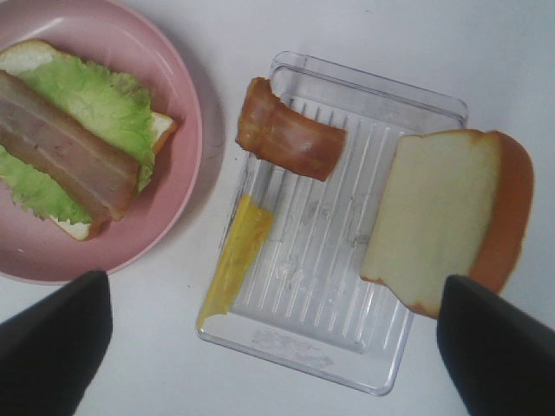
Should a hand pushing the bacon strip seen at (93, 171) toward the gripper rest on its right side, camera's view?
no
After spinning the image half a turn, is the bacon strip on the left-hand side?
no
